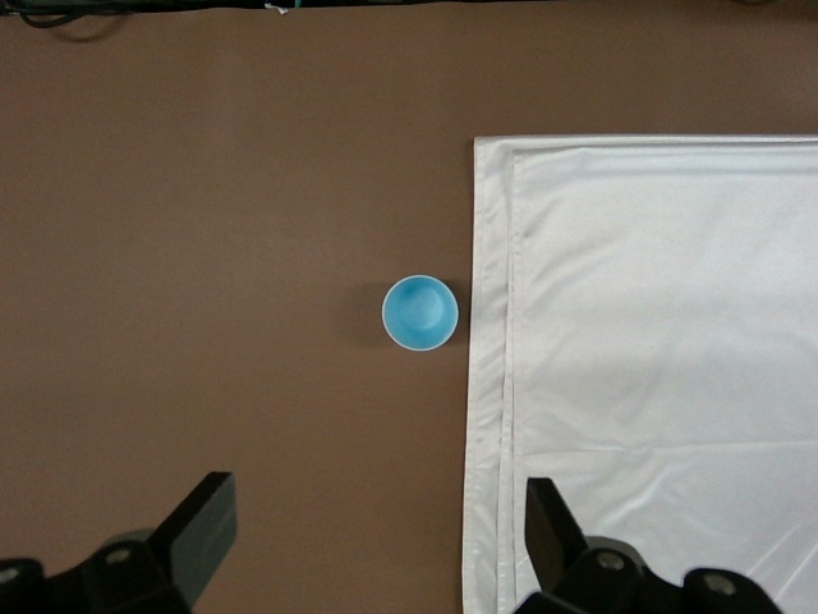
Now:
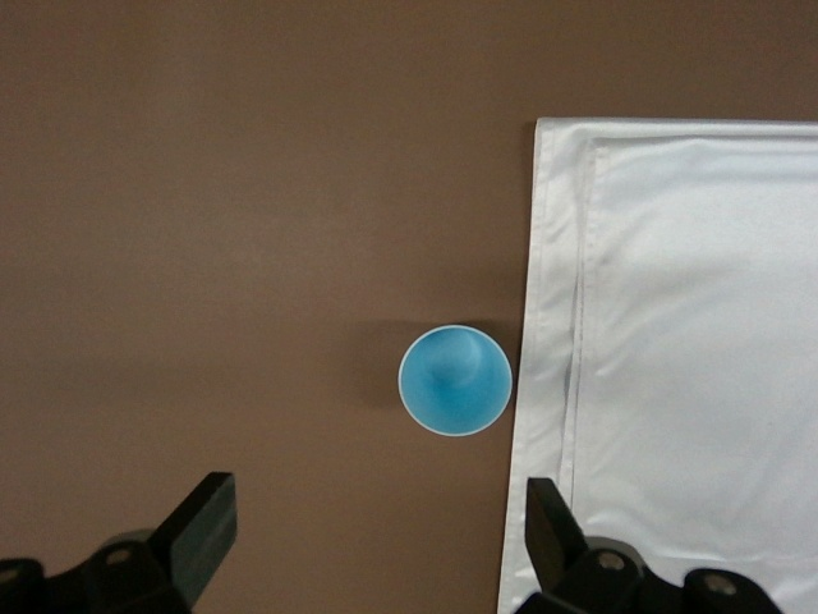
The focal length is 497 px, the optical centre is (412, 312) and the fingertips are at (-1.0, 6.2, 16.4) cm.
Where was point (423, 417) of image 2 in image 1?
[400, 339]
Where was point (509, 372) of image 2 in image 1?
[457, 307]
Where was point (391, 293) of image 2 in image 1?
[377, 262]
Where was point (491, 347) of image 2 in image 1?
[444, 291]
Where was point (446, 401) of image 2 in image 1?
[418, 333]
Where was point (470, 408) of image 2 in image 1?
[433, 333]
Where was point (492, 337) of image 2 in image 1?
[445, 283]
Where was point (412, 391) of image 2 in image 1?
[392, 322]
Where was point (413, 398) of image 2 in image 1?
[393, 327]
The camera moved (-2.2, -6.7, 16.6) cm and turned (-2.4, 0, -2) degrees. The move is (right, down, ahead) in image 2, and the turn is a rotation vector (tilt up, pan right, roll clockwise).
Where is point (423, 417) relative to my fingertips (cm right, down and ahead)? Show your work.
Match in image 1: (400, 339)
Lens distortion: small
Without the rotation = (400, 339) rotated by (2.4, 0, 2) degrees = (399, 318)
Parallax in y = 318 - 417 = -99 px
Pixels from centre = 318 - 312 = 6 px
Depth = (focal length * move down - pixels from centre * move ahead) / parallax = (497 * (-6.7) - 6 * 16.6) / (-99) = (-3329.9 - 99.6) / (-99) = -3429.5 / (-99) = 34.6 cm
Right of the camera = (x - centre x) * depth / focal length = (423 - 412) * 34.6 / 497 = 0.8 cm
Down from the camera = (y - centre y) * depth / focal length = (417 - 312) * 34.6 / 497 = 7.3 cm
Offset = (right, down, depth) - fingertips = (0.8, 7.3, 34.6) - (-1.0, 6.2, 16.4) = (1.8, 1.1, 18.2) cm
Between the fingers? no
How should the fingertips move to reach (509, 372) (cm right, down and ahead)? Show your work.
Match in image 1: (457, 307)
Lens distortion: small
Without the rotation = (457, 307) rotated by (2.4, 0, 2) degrees = (458, 288)
Parallax in y = 288 - 372 = -84 px
Pixels from centre = 288 - 312 = -24 px
Depth = (focal length * move down - pixels from centre * move ahead) / parallax = (497 * (-6.7) - (-24) * 16.6) / (-84) = (-3329.9 - (-398.4)) / (-84) = -2931.5 / (-84) = 34.9 cm
Right of the camera = (x - centre x) * depth / focal length = (509 - 412) * 34.9 / 497 = 6.8 cm
Down from the camera = (y - centre y) * depth / focal length = (372 - 312) * 34.9 / 497 = 4.2 cm
Offset = (right, down, depth) - fingertips = (6.8, 4.2, 34.9) - (-1.0, 6.2, 16.4) = (7.8, -2.0, 18.5) cm
Between the fingers? no
